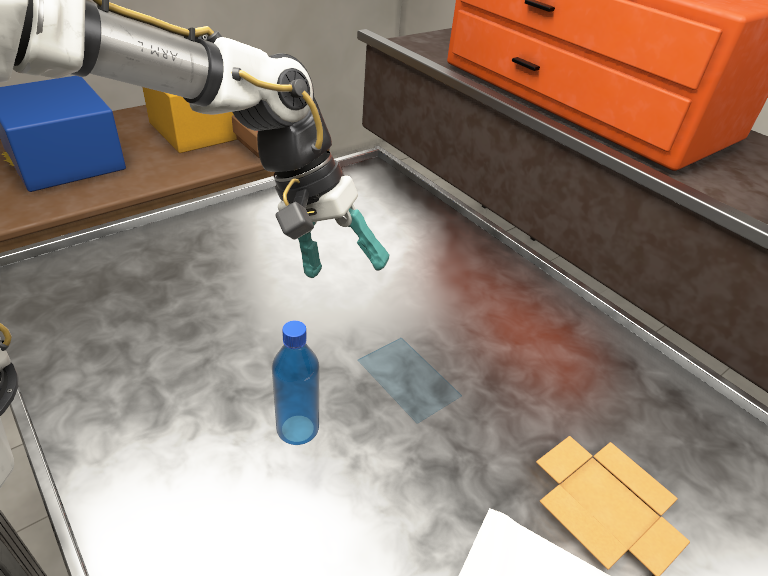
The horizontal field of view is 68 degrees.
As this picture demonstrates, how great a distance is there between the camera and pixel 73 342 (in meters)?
1.076

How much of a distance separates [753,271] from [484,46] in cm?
89.1

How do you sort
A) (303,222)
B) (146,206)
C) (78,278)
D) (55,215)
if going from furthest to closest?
1. (146,206)
2. (55,215)
3. (78,278)
4. (303,222)

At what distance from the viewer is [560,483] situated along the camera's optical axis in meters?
0.928

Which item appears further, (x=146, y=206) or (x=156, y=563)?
(x=146, y=206)

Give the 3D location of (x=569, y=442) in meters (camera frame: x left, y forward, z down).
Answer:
(-0.319, 0.976, 0.266)

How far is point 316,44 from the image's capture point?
300.2 cm

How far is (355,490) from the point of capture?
890 mm

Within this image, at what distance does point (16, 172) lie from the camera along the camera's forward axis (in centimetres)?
165.9

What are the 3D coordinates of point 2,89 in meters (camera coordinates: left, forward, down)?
(1.102, 1.639, -0.573)

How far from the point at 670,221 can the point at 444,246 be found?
50.6 centimetres

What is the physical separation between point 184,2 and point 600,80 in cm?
195.9

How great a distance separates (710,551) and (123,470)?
90.9cm

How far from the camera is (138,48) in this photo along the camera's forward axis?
0.421 meters

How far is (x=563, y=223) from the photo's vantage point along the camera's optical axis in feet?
4.829

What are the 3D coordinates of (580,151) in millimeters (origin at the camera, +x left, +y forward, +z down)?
(-462, 1332, -321)

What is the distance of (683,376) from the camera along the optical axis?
1132 mm

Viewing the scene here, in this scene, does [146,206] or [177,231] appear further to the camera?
[146,206]

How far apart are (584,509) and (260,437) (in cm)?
53.1

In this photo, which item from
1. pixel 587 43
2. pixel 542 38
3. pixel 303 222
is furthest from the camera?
pixel 542 38

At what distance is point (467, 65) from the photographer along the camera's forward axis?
164.7 cm

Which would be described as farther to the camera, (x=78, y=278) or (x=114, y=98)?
(x=114, y=98)

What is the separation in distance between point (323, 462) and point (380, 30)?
2.868 meters
